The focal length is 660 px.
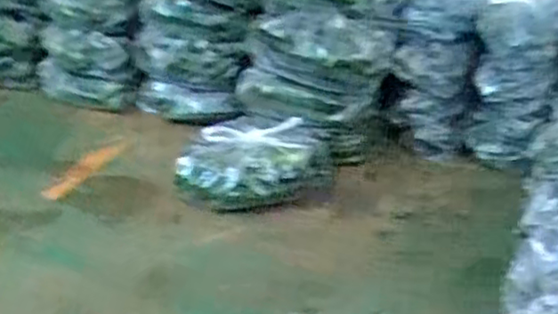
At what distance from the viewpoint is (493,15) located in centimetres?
170.7

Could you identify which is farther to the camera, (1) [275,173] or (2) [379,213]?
(2) [379,213]

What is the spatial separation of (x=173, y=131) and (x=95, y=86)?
275 millimetres

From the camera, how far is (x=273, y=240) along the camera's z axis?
4.969ft

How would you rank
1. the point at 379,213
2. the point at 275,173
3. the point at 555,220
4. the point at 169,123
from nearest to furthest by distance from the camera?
the point at 555,220
the point at 275,173
the point at 379,213
the point at 169,123

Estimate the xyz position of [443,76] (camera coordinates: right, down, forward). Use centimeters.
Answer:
(43.1, -21.0, 175.8)

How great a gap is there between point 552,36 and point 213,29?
2.839 feet

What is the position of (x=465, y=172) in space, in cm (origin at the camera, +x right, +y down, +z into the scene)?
(51.4, 4.2, 185.4)

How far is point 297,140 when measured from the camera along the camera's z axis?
1.581 metres

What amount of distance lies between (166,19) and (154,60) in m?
0.121

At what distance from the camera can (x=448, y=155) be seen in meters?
1.836

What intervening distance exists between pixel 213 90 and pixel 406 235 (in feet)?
2.217

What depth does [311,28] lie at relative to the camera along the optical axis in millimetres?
1629

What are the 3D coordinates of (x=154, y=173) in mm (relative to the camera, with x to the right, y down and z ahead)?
(-356, 48, 1880)

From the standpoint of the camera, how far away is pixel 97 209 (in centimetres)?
154.7

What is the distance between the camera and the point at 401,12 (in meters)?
1.697

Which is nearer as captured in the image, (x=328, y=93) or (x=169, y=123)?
(x=328, y=93)

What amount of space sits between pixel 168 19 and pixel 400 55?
0.635 meters

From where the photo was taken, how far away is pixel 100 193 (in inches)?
61.43

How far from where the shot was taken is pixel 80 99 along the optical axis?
1989 millimetres

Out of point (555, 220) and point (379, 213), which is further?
point (379, 213)

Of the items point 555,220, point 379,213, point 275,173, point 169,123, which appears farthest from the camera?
point 169,123

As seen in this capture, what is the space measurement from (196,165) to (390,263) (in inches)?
19.43
